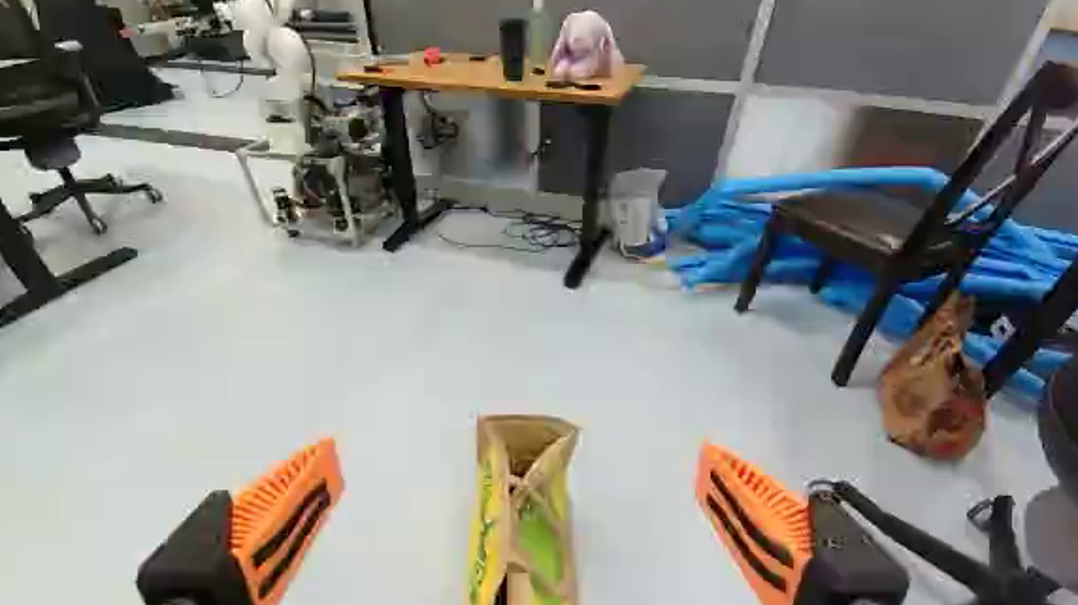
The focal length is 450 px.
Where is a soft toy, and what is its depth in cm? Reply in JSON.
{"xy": [585, 48], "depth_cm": 142.9}
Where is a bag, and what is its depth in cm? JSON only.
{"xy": [928, 387], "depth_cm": 114.9}
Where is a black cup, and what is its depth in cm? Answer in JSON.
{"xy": [513, 29], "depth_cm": 138.4}
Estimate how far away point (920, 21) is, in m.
1.45
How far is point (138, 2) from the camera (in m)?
5.56
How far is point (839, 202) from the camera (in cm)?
137.8
